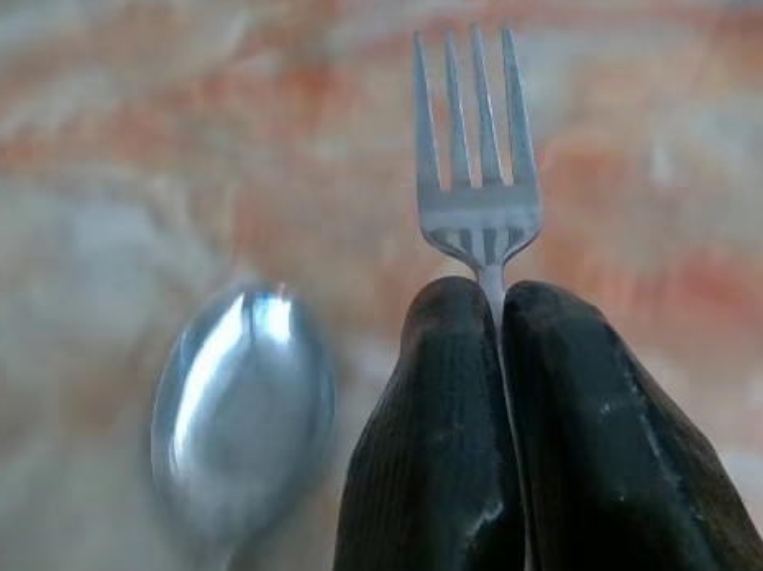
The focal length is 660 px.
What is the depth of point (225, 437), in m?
0.15
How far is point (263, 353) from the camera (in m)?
0.16
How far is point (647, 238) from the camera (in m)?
0.22
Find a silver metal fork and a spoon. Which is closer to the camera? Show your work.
Silver metal fork: at (483, 220), depth ≈ 12.3 cm
Spoon: at (242, 422), depth ≈ 15.1 cm
Comparison: 12.3 < 15.1
Answer: silver metal fork
